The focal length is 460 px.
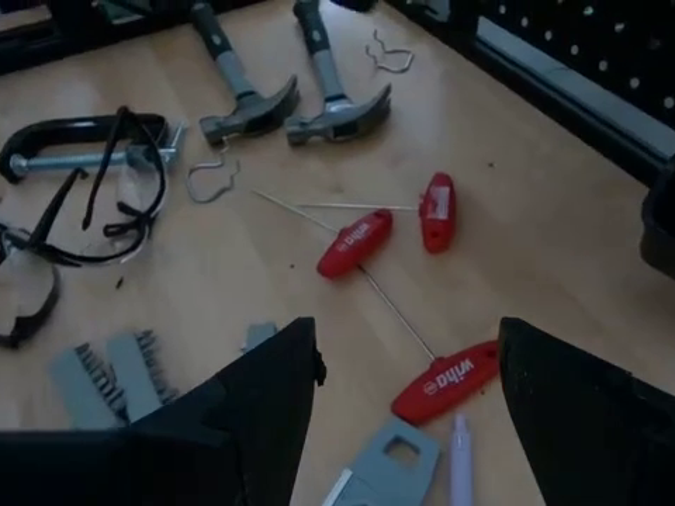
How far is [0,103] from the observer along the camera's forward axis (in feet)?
1.70

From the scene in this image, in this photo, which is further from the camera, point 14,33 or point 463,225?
point 14,33

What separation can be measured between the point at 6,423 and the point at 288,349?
28.5cm

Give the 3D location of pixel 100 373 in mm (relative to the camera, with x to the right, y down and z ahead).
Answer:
(-146, 74, 286)

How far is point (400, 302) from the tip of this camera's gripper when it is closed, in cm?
20.4

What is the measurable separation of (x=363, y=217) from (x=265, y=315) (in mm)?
111

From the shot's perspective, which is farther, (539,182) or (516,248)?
(539,182)

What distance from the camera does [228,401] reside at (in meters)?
0.07

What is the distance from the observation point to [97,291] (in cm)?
33.9

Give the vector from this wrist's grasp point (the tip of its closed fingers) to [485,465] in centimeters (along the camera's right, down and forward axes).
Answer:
(6.4, 9.6, 13.1)

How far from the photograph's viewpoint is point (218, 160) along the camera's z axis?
0.42 meters

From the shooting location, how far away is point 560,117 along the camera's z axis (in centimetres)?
41.3

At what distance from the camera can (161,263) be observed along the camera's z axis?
35.0 centimetres

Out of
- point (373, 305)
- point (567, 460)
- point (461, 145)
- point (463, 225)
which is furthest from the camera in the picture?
point (461, 145)

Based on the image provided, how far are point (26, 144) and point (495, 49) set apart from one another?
1.564 feet

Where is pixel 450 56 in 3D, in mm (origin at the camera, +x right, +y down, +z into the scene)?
(128, -220, 504)

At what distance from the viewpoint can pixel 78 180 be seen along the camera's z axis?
1.364 feet

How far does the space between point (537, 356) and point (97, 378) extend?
0.901 ft

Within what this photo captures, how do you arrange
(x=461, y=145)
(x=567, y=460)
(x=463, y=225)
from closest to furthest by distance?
(x=567, y=460) → (x=463, y=225) → (x=461, y=145)

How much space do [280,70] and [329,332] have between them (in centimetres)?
33.7

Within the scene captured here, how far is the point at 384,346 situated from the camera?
290 mm

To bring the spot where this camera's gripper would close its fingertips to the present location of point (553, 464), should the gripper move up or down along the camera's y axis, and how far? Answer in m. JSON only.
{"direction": "down", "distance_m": 0.018}

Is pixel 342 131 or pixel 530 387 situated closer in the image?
pixel 530 387

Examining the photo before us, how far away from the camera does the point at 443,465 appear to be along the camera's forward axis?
0.24m

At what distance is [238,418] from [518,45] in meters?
0.49

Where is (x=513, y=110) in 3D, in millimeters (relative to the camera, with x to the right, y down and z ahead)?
(172, -139, 434)

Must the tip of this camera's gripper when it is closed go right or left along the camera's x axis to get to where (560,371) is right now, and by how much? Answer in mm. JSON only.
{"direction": "right", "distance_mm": 22}
